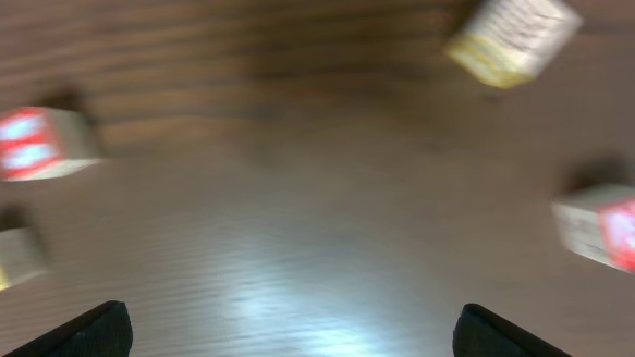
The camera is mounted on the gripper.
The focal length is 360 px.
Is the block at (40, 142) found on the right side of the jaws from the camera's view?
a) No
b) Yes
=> a)
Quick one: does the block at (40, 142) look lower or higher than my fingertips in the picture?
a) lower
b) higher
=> b)
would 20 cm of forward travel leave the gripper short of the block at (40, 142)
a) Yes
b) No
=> b)
